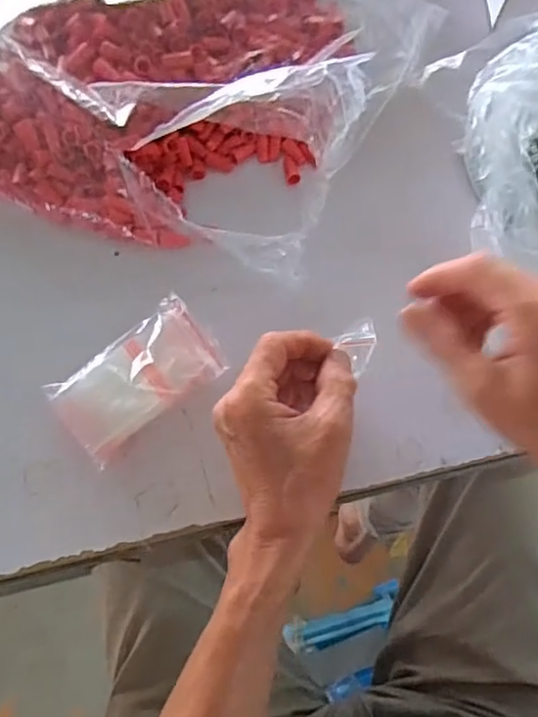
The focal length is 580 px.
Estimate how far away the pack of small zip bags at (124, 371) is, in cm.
40.2
